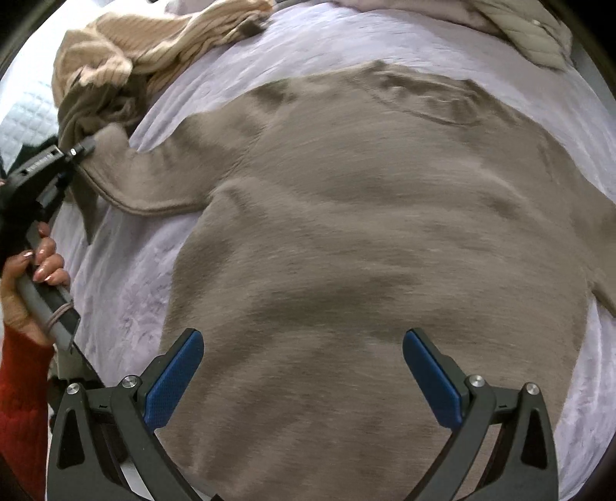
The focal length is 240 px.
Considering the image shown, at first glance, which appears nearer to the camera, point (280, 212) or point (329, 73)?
point (280, 212)

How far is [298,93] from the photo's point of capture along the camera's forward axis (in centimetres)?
20.8

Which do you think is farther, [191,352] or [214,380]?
[214,380]

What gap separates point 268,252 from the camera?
16.3cm

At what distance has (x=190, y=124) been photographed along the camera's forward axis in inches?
9.28

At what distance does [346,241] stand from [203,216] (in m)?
0.125

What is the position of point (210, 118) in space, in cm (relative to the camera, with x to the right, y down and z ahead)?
(-11.4, -17.2, 23.0)

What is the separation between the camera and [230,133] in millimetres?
218

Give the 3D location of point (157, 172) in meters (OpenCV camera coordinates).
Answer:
(-0.179, -0.108, 0.232)

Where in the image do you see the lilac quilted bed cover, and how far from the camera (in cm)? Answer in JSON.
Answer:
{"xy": [123, 293], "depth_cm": 20.0}

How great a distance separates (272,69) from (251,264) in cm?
25.3

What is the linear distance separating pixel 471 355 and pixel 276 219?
16.7 centimetres

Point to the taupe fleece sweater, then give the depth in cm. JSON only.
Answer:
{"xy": [385, 239], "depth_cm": 14.8}

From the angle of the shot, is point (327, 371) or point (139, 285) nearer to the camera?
point (327, 371)

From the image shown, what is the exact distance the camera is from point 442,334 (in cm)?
12.5

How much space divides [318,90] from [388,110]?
8.0 cm

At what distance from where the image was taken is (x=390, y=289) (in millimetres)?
139

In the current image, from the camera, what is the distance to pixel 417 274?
138 millimetres

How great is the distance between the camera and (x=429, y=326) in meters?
0.128
